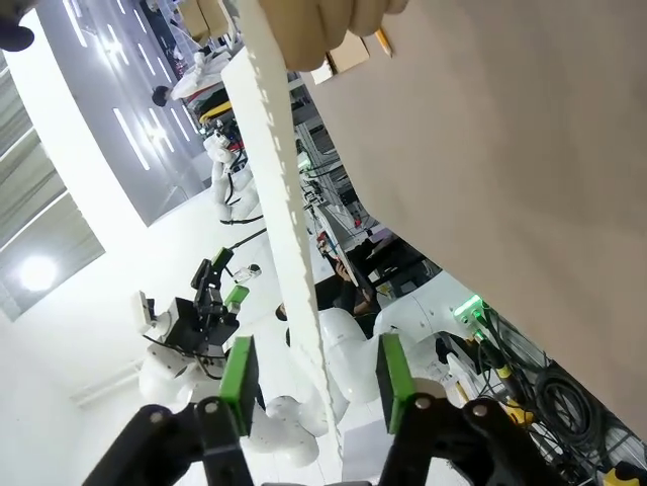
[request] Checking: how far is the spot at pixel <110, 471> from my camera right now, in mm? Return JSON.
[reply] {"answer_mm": 70}
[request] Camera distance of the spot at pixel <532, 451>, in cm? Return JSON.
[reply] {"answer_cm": 7.6}
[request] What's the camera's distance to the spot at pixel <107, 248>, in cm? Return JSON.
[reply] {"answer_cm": 352.0}
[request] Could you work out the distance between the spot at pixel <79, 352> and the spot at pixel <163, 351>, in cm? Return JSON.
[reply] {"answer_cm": 422.8}
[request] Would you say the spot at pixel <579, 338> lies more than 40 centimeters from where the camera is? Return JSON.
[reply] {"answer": false}
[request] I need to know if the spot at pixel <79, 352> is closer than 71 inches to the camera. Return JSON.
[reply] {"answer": false}
